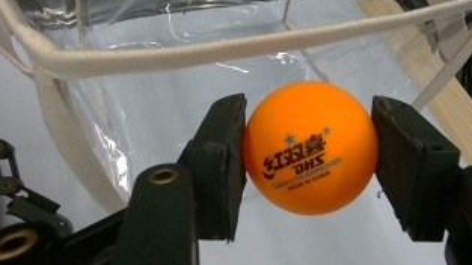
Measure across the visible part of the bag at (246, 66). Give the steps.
Actual size ≈ 25.5 cm
Edges: (17, 66), (460, 66)
Size in pixels = 460 - 17 = 443 px
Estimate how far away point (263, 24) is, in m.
0.414
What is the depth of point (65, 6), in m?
0.290
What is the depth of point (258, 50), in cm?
12.1
